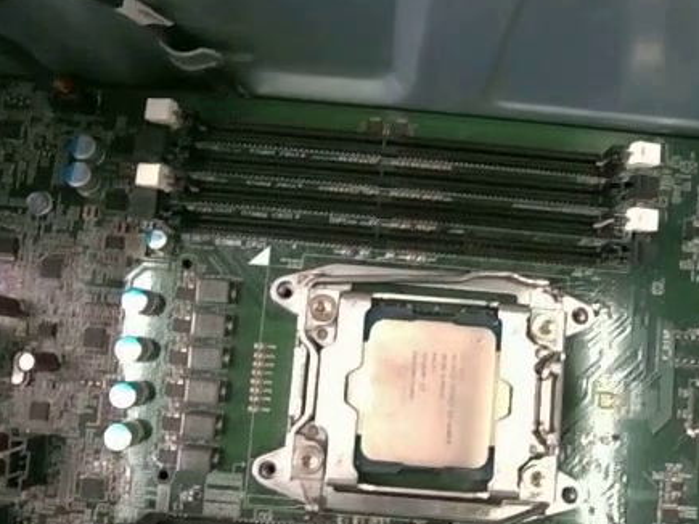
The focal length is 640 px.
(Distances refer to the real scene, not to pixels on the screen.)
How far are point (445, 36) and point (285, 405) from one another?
0.116m

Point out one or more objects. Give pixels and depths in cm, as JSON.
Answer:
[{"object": "cpu", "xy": [426, 389], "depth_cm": 18.9}]

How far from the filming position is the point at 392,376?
0.623 ft

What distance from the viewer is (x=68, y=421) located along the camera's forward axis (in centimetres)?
19.8

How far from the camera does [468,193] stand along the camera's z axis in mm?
205

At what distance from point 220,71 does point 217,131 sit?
0.059ft

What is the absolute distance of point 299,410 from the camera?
19.3 centimetres

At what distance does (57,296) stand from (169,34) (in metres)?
0.088

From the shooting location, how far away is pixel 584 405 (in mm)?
195

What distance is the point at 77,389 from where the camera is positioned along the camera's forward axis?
199 mm

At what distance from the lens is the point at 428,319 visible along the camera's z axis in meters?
0.194

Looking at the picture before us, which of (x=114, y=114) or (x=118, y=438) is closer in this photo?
(x=118, y=438)

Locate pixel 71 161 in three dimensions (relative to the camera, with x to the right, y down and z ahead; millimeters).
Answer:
(-88, -32, 207)

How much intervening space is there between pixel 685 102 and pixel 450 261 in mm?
85

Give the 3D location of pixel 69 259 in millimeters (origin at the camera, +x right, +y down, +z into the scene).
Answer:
(-88, -1, 206)

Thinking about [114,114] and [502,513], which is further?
[114,114]

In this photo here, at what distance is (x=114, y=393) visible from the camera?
0.190 meters
